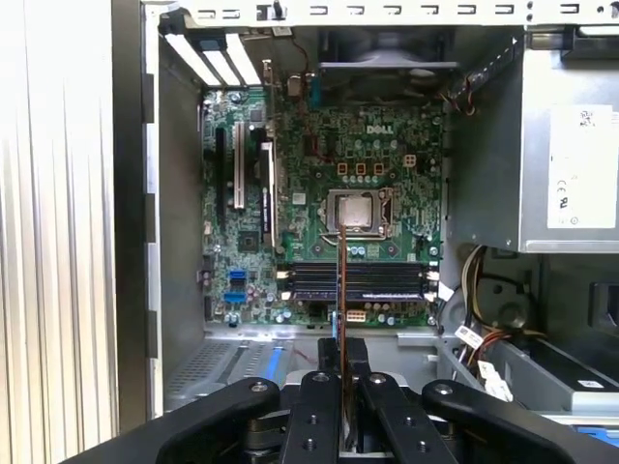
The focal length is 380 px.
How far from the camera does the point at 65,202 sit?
41.9 centimetres

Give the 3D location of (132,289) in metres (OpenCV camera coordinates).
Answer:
(-0.114, 0.034, 0.245)

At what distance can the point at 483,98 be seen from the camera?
0.302 metres

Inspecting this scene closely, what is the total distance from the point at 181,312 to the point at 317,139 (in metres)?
0.213

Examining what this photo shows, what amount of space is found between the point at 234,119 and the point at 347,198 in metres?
0.142

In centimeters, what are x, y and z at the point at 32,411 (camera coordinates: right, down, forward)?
(-32.1, 20.3, 43.7)

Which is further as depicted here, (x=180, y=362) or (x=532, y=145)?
(x=180, y=362)

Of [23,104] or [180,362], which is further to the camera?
[23,104]

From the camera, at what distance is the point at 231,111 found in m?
0.391

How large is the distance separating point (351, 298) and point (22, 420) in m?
0.409

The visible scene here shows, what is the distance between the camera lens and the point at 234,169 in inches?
15.18

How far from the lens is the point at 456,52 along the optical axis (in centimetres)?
27.3

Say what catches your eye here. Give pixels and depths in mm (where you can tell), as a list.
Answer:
- power supply (572,164): 242 mm
- ram (343,309)
- processor (355,211): 385 mm
- table slats (49,243): 423 mm

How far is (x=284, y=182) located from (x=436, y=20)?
0.190 meters

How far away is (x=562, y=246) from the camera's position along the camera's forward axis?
246 millimetres

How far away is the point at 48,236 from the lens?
1.388ft

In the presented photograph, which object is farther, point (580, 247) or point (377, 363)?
point (377, 363)

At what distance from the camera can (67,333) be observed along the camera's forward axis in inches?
16.88
